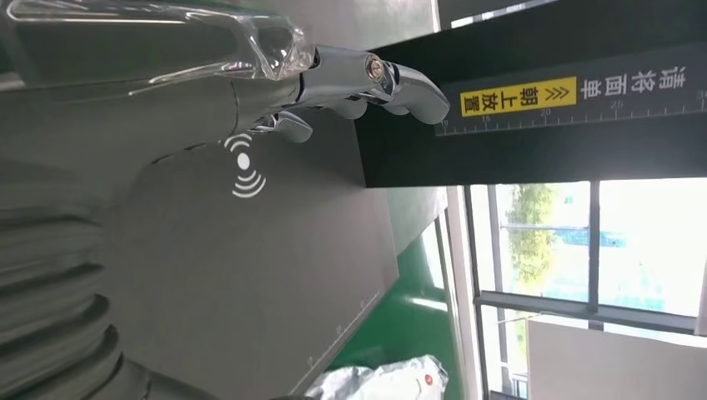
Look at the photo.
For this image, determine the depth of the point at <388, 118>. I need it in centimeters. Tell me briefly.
In this image, the depth of the point at <388, 118> is roughly 33.0 cm.

